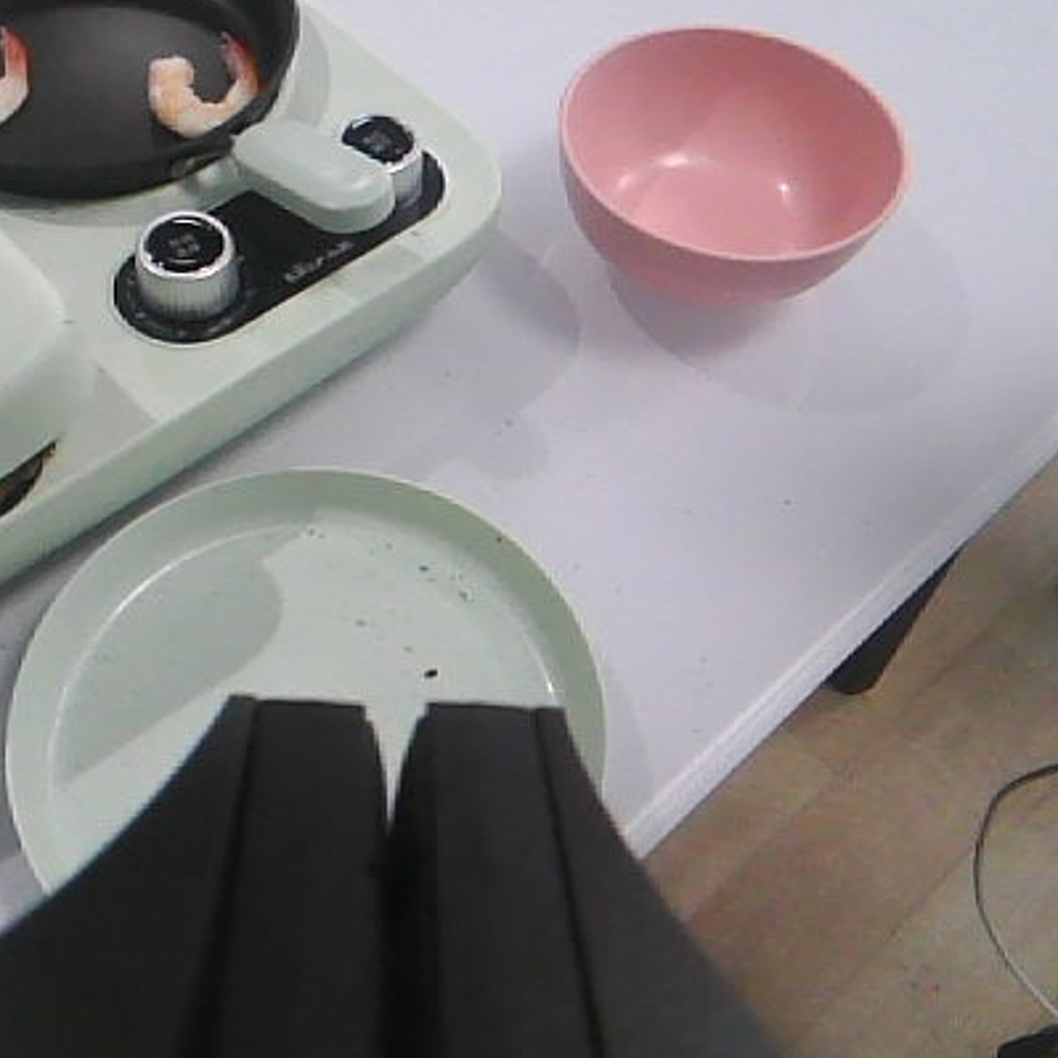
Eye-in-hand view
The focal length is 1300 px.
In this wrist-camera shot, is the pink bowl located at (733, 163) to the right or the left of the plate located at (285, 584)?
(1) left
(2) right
2
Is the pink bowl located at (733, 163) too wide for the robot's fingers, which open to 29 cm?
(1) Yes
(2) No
2
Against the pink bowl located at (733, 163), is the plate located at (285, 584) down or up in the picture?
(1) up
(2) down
2
